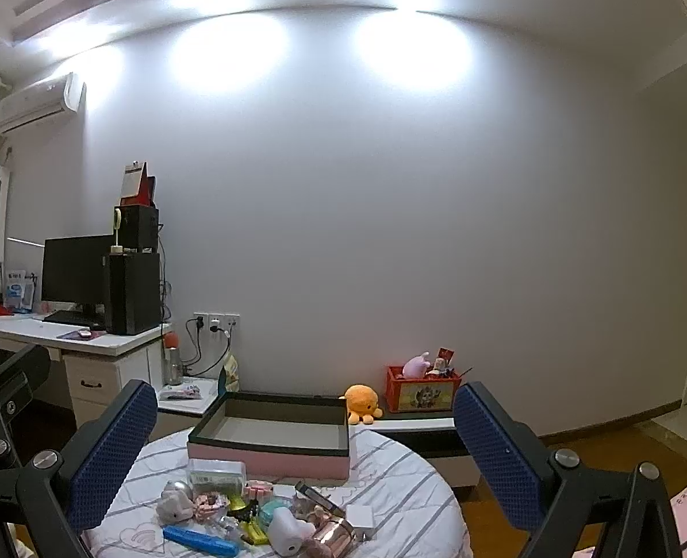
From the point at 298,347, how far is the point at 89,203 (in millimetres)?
1435

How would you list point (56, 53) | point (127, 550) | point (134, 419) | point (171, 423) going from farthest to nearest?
point (56, 53), point (171, 423), point (127, 550), point (134, 419)

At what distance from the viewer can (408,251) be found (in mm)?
1664

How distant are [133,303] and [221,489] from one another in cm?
118.1

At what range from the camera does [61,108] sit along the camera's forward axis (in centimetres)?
145.2

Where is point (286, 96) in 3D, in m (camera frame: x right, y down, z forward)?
(-0.270, -0.927, 1.615)

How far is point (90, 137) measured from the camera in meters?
1.58

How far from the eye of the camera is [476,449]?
0.315 feet

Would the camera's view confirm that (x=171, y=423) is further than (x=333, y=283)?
No

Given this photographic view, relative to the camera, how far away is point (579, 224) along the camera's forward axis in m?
1.70

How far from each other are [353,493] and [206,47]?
213.4 centimetres

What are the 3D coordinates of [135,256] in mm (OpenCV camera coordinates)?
(-892, -101, 1345)

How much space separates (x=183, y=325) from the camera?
5.354 ft

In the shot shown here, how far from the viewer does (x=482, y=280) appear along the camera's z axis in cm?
168.5

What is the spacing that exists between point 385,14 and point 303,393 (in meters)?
2.13

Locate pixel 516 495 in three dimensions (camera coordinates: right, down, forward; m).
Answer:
(0.048, 0.056, 0.073)

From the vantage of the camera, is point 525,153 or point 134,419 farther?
point 525,153

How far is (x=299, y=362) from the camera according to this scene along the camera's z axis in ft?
5.46

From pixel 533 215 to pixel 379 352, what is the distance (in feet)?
3.59

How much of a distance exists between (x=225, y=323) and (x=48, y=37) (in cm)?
221.8

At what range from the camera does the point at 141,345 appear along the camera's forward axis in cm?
133.3

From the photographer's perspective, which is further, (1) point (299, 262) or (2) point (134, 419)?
(1) point (299, 262)

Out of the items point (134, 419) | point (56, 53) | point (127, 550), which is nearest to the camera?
point (134, 419)
